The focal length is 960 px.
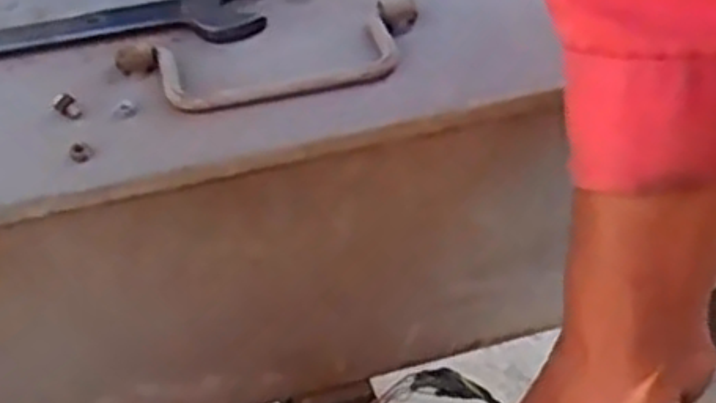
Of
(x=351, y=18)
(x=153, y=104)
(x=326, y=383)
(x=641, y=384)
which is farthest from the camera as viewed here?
(x=326, y=383)

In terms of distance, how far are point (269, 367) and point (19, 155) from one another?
177mm

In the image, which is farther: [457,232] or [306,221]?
[457,232]

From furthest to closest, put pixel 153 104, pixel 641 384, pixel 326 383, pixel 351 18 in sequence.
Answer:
pixel 326 383, pixel 351 18, pixel 153 104, pixel 641 384

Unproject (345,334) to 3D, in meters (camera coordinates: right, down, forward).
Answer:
(-0.007, 0.068, 0.495)

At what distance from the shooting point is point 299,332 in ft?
1.59

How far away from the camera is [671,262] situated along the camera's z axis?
1.180 ft

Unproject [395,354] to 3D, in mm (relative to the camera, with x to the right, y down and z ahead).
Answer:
(20, 82, 521)

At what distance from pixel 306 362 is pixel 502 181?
0.14 meters

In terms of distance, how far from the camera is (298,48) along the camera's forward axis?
435mm

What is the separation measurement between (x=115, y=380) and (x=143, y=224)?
0.348 ft

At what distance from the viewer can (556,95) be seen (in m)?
0.41

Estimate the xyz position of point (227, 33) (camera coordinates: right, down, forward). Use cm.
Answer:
(-6.0, -7.8, 43.7)

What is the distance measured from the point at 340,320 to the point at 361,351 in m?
0.03

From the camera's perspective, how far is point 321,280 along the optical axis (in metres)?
0.46

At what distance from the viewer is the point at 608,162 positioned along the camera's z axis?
1.144 ft

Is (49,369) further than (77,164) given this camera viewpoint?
Yes

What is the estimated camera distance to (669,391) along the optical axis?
371mm

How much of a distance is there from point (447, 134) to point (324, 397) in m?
0.18

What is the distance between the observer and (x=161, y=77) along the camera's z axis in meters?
0.42

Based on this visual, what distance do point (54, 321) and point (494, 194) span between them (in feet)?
0.69

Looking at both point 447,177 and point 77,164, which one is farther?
point 447,177

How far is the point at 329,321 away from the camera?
0.48 metres
